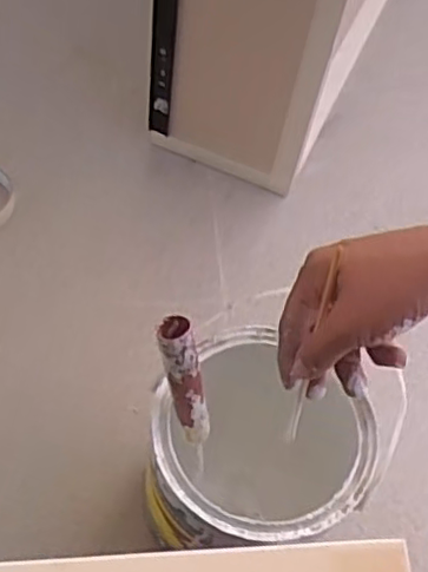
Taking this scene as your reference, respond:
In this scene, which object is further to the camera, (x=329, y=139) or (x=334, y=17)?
(x=329, y=139)

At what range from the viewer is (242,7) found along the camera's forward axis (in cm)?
76.5

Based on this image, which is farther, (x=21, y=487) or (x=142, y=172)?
(x=142, y=172)

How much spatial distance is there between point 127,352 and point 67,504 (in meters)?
0.17

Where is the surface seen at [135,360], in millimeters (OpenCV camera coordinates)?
(-84, 79, 787)

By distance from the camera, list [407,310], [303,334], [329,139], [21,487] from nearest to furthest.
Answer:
[407,310] < [303,334] < [21,487] < [329,139]

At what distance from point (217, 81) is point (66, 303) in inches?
11.43

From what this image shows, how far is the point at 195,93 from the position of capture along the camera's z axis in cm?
85.2

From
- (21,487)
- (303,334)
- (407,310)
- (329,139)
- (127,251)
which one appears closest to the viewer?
(407,310)

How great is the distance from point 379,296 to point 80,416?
1.319 ft

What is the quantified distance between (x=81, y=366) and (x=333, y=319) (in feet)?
1.26

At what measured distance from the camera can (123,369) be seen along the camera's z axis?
0.78 m

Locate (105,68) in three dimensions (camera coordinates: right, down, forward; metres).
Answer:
(-0.143, -0.282, 0.999)

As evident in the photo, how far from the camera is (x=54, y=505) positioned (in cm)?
71.1

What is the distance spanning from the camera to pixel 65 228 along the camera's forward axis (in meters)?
0.86

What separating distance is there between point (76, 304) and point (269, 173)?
0.28 metres

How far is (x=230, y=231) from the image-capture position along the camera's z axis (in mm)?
896

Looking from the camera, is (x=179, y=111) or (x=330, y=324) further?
(x=179, y=111)

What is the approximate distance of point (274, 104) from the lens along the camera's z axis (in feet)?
2.78

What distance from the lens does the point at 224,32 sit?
0.79 meters

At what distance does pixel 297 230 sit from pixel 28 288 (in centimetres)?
32.2

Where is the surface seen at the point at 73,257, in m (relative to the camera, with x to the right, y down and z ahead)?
(-0.158, -0.032, 0.843)

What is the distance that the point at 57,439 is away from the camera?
0.74 metres
